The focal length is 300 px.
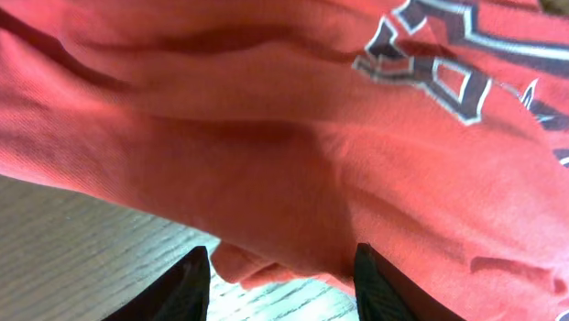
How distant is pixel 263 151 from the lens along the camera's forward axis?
4.40 inches

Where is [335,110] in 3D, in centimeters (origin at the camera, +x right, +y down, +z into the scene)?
(1.9, -1.9, 11.3)

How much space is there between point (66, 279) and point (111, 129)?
0.076 m

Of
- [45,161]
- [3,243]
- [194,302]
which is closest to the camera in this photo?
[194,302]

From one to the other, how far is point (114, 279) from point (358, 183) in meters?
0.116

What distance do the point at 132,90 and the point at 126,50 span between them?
0.015 m

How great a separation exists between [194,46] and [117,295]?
0.379 ft

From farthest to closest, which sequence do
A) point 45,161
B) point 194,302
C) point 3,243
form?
1. point 3,243
2. point 45,161
3. point 194,302

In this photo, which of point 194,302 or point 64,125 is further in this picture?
point 64,125

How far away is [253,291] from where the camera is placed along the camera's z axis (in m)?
0.142

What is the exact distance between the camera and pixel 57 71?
10.4 cm

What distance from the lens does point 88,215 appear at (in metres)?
0.128

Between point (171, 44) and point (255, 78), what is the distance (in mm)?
34

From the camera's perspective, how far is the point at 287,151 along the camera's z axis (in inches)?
4.43

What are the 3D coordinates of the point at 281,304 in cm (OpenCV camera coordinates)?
(-0.1, 7.0, 14.5)

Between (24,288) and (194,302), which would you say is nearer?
(194,302)

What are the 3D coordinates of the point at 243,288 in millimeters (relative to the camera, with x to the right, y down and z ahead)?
(-18, 56, 130)

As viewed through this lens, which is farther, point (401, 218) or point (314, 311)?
point (314, 311)

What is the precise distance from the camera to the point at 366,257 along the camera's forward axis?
84mm

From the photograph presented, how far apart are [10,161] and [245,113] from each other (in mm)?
85

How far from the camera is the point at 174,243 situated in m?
0.135

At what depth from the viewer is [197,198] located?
109 mm

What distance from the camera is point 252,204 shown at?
0.359ft
